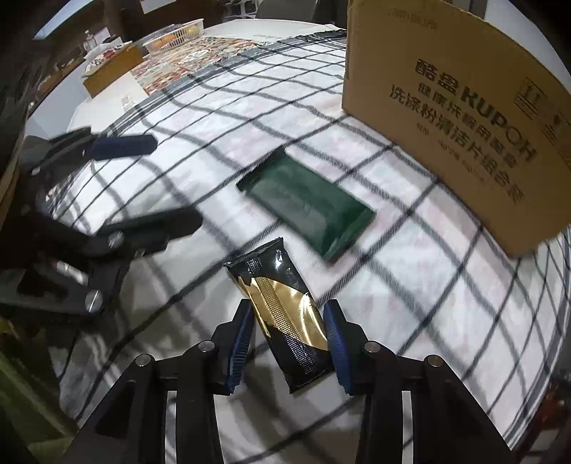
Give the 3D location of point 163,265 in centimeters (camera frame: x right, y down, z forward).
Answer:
(-9.4, 1.5, 14.5)

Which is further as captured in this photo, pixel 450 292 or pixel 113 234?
pixel 450 292

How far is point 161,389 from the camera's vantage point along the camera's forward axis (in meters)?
0.06

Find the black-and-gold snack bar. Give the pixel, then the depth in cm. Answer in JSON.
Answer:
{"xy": [286, 311], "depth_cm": 11.5}

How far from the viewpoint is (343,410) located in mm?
102

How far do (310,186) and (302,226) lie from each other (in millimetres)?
30

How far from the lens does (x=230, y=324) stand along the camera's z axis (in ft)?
0.32

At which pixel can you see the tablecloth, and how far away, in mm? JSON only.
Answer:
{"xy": [410, 286], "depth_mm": 128}

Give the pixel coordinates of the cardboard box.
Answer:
(464, 107)

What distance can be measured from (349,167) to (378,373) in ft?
0.50

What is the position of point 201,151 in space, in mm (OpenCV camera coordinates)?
(-85, -91, 187)

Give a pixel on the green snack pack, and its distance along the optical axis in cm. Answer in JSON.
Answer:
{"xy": [307, 203], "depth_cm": 14.4}

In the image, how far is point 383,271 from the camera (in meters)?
0.13

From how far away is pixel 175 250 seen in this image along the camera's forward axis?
149mm

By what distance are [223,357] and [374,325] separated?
0.296 feet

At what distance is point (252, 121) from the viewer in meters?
0.20

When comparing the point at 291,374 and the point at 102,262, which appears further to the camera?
the point at 291,374

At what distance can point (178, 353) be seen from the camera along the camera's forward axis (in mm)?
120

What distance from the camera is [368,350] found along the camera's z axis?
0.07m

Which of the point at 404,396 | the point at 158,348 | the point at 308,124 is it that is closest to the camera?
the point at 404,396

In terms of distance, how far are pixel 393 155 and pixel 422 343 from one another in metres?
0.16
